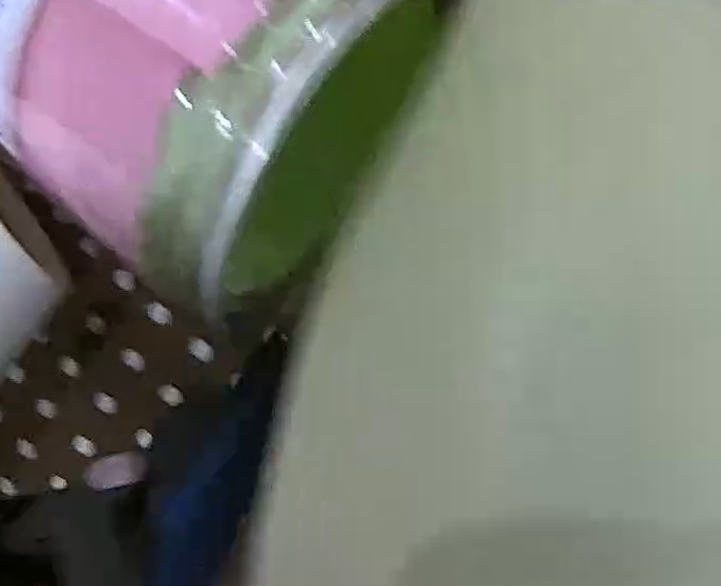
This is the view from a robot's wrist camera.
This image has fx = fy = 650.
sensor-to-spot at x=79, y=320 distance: 5.0 inches
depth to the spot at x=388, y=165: 2.8 inches
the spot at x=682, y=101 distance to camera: 2.3 inches
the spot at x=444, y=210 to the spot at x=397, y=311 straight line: 0.4 inches
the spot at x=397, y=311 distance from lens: 2.5 inches
